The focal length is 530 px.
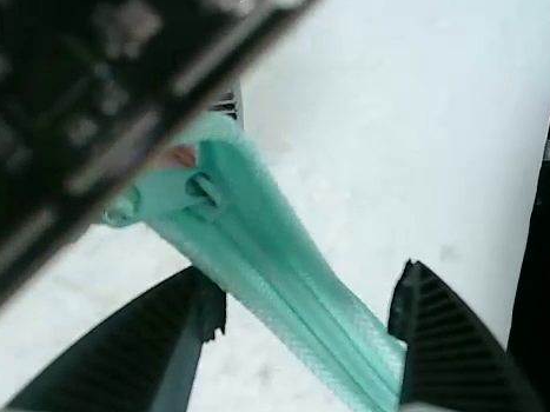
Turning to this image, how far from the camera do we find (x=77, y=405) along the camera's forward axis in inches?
3.31

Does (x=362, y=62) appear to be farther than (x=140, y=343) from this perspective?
Yes

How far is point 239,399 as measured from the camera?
1.209ft

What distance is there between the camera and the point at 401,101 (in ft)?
1.319

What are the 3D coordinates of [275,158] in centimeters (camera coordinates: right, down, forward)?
(0.0, -3.2, 35.2)

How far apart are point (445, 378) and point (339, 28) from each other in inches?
12.17

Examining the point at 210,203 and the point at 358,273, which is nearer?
the point at 210,203

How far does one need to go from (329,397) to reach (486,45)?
308mm

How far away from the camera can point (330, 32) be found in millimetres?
360

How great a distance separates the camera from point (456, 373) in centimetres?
9.5

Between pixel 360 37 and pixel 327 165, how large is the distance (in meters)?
0.093

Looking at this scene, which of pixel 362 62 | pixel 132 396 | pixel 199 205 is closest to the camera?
pixel 132 396

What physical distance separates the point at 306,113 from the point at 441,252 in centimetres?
17.8

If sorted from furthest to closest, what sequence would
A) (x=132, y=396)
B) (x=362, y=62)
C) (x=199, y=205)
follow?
(x=362, y=62), (x=199, y=205), (x=132, y=396)

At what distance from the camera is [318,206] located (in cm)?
37.7

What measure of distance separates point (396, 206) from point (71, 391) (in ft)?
1.163

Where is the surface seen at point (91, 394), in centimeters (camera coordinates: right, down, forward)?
(-3.0, 3.1, 8.7)

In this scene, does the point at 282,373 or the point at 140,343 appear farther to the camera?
the point at 282,373

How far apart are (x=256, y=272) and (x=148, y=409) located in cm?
5.3

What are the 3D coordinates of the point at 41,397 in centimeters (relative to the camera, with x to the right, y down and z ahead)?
(-3.7, 3.0, 8.4)

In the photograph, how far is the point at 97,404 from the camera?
0.085 metres

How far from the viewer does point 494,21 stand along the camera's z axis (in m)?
0.440

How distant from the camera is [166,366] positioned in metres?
0.095
